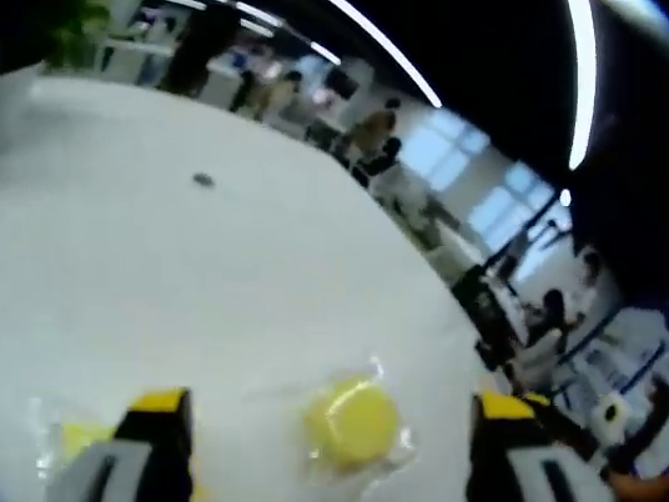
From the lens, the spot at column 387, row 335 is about 0.369 m away.
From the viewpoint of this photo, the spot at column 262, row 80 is 2.535 m away.
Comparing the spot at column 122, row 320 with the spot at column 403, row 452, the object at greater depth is the spot at column 403, row 452.
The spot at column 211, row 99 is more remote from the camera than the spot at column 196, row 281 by 2.009 m.
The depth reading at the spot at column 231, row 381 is 0.180 m.
